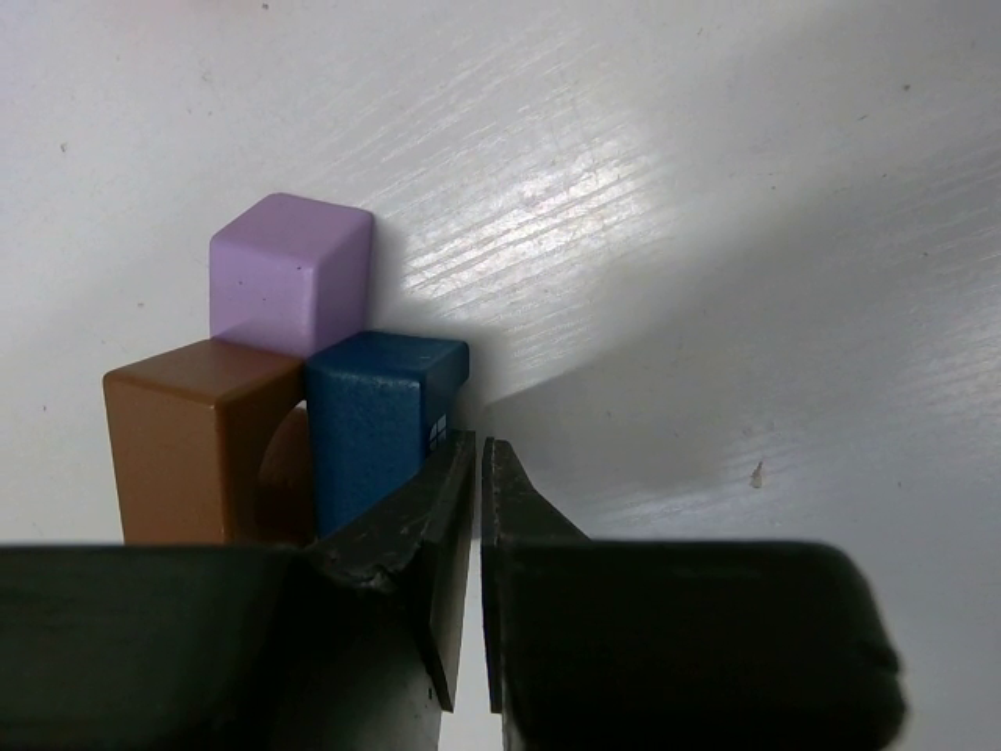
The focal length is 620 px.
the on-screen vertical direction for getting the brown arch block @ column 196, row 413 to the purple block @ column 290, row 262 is up
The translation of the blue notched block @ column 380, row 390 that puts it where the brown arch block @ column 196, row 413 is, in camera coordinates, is 1.3 inches left, 0.2 inches down and 0.6 inches back.
